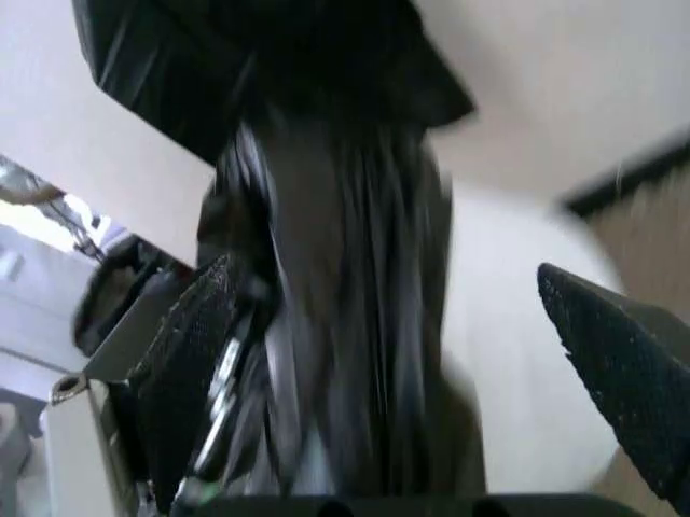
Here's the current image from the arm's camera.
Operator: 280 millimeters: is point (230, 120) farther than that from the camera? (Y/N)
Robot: Y
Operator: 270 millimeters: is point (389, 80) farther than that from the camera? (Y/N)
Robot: Y
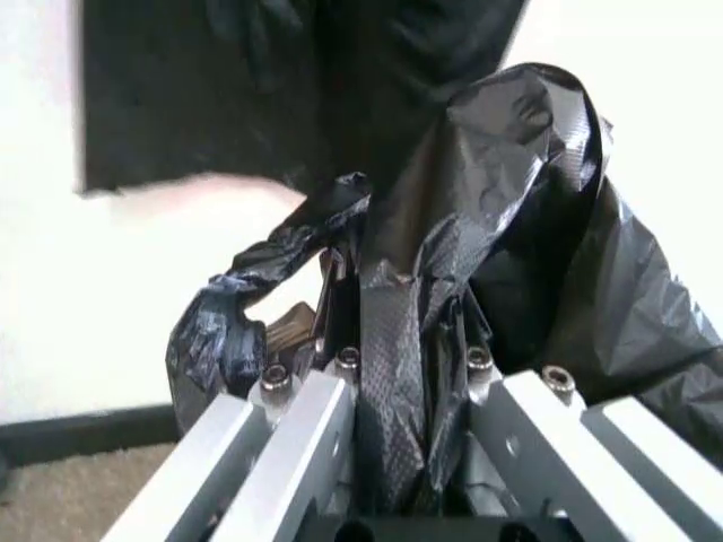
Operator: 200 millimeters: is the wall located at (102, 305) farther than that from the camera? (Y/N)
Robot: Y
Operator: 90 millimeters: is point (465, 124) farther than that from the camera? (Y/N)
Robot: Y
